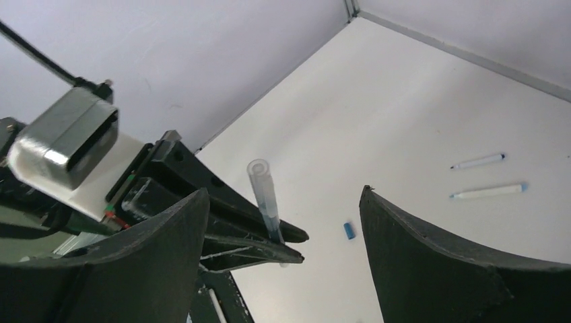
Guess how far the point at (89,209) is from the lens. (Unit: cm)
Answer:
about 17.1 cm
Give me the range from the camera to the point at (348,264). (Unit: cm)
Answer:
about 53.5 cm
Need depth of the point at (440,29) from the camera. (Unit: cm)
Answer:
about 67.4 cm
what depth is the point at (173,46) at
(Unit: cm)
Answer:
about 72.1 cm
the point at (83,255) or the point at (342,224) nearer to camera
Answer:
the point at (83,255)
